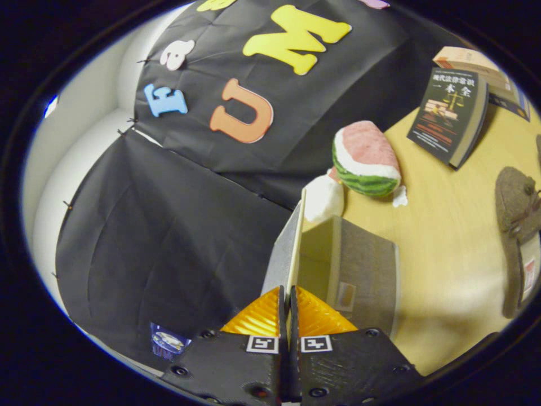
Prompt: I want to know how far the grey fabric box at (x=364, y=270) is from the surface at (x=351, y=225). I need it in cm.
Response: It comes to 7.6 centimeters.

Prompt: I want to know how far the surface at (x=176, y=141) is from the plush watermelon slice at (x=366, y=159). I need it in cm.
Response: It comes to 112.3 centimeters.

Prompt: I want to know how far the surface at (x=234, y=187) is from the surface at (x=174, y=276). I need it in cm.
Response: It comes to 68.5 centimeters.

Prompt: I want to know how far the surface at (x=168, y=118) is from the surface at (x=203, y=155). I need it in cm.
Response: It comes to 40.8 centimeters.

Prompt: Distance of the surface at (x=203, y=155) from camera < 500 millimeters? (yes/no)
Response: No.

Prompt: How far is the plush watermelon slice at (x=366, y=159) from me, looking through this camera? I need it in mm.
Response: The plush watermelon slice at (x=366, y=159) sits about 334 millimeters away.

